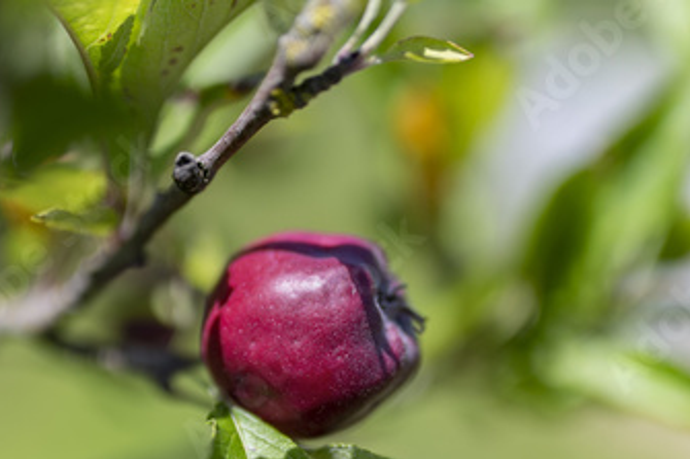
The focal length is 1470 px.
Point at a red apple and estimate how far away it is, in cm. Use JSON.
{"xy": [309, 332], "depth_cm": 33.2}
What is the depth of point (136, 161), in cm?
33.5
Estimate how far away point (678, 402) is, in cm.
46.5
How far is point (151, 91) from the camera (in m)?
0.317
